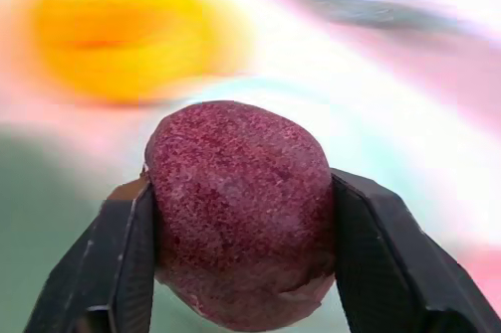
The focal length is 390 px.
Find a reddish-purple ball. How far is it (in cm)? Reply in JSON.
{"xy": [238, 174], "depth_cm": 8.3}
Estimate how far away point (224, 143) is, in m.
0.088
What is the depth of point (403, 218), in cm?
7.1
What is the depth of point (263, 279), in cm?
8.1
